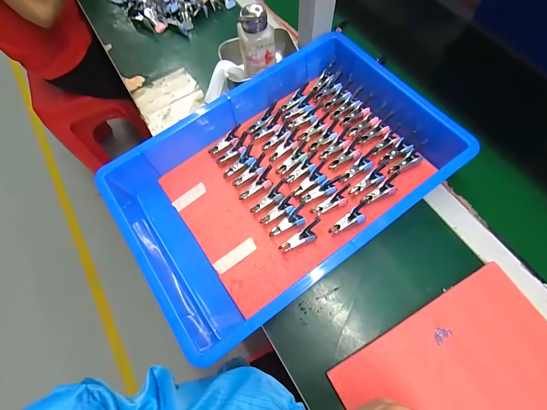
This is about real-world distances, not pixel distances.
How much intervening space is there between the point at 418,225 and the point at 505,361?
0.186 metres

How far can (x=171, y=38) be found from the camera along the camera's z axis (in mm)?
580

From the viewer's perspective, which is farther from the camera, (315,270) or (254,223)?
(254,223)

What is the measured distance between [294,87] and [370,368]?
0.431 meters

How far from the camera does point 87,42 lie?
75.9 centimetres

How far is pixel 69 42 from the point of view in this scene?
720 millimetres

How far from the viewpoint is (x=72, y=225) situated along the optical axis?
49.63 inches

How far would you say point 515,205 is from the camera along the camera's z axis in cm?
46.6

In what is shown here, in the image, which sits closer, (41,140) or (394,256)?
(394,256)

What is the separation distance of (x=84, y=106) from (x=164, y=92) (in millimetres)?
580

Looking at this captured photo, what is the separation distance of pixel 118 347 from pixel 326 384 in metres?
0.972

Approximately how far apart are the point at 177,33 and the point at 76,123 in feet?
1.919

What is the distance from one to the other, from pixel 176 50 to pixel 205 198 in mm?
365

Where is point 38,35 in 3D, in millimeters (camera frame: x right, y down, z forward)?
(-575, -415, 671)

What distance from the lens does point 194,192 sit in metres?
0.431

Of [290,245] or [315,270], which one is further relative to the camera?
[290,245]

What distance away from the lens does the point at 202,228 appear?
40.9cm

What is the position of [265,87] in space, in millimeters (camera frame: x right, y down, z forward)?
(-13, -196, 457)

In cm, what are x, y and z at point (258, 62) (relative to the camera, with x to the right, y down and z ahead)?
(-2.5, -23.5, 45.1)

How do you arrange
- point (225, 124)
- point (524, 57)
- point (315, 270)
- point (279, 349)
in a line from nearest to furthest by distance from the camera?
point (315, 270) < point (279, 349) < point (225, 124) < point (524, 57)

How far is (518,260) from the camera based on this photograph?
0.373m

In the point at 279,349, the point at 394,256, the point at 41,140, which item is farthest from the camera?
the point at 41,140

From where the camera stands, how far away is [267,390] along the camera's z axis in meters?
0.252
